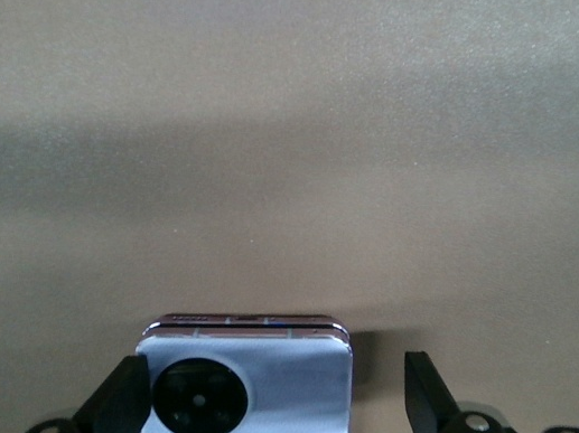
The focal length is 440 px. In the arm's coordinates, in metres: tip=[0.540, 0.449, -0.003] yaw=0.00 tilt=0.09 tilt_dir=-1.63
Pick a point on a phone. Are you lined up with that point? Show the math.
Phone: at (245, 403)
Going straight down, the gripper lands at: (277, 360)
Gap right in the image ≈ -0.010 m
Gap up in the image ≈ -0.005 m
Image right, in the arm's axes = (cos(yaw), sin(yaw)) = (cos(0.00), sin(0.00)) = (1.000, 0.000)
Image up, in the arm's axes = (-sin(yaw), cos(yaw)) = (0.000, 1.000)
Move = gap right × image right + gap up × image up = -0.010 × (1.000, 0.000) + (-0.005) × (0.000, 1.000) = (-0.010, -0.005) m
Target = tip + move = (0.540, 0.449) + (-0.010, -0.005) = (0.530, 0.444) m
Length of the move = √((-0.010)² + (-0.005)²) = 0.011 m
Lined up (within 0.02 m)? 0.011 < 0.02, so yes
